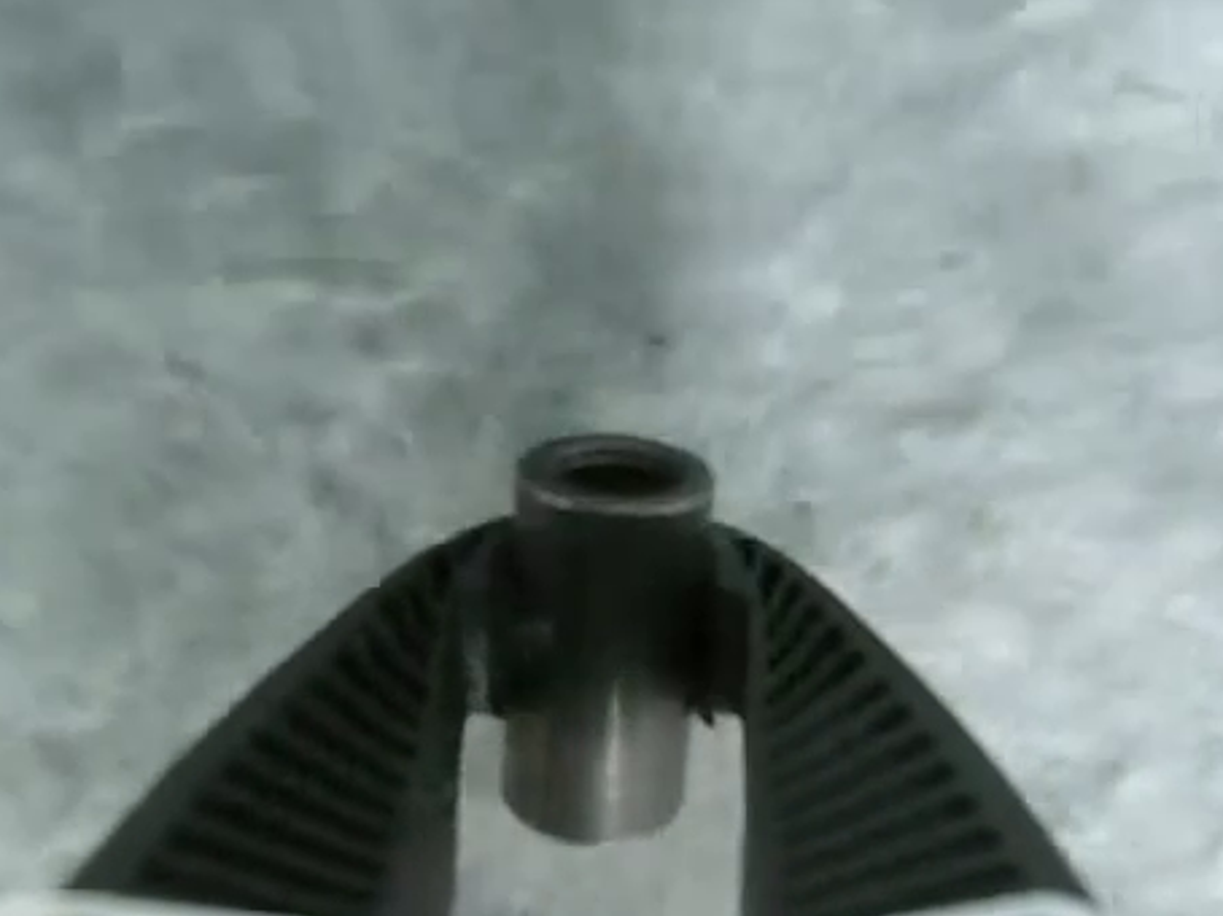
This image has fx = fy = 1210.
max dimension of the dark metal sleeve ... 38mm
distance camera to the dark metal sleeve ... 110mm
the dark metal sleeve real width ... 16mm
